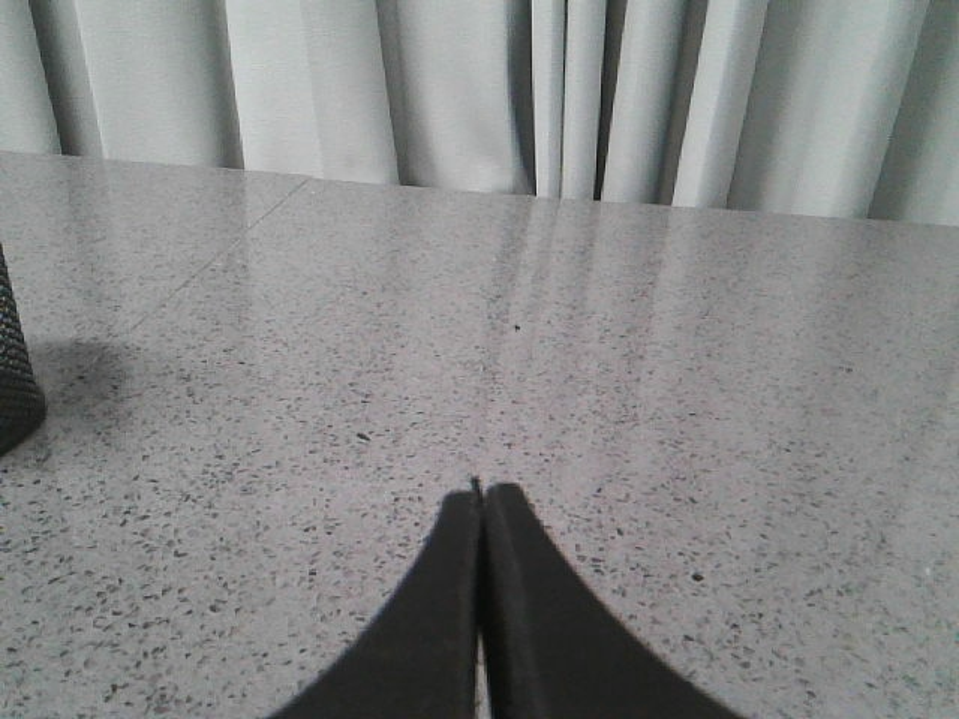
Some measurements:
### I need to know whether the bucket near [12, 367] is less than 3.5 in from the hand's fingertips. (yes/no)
No

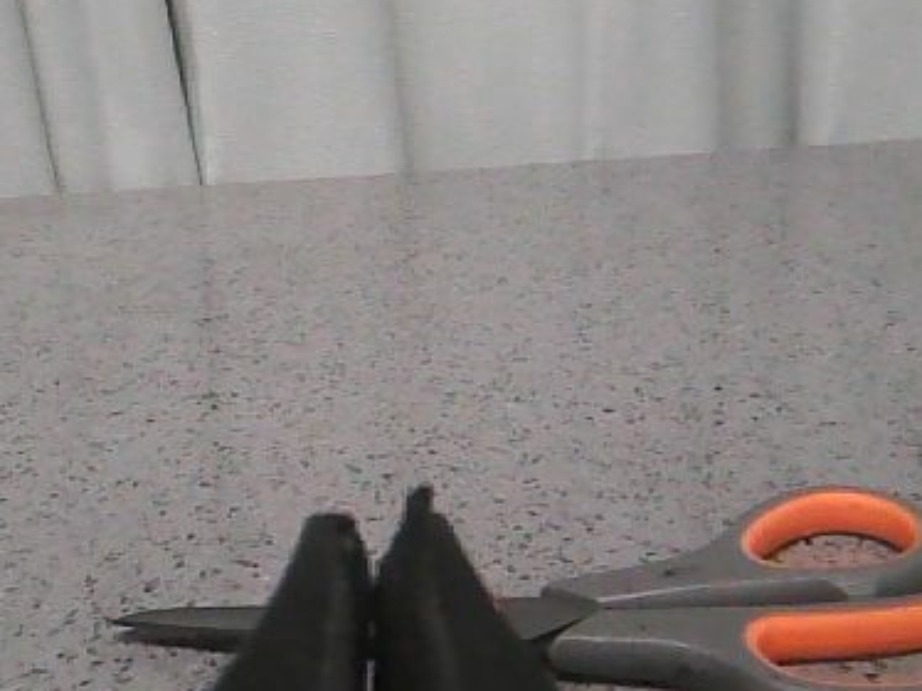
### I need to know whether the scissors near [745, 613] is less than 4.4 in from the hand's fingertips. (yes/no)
No

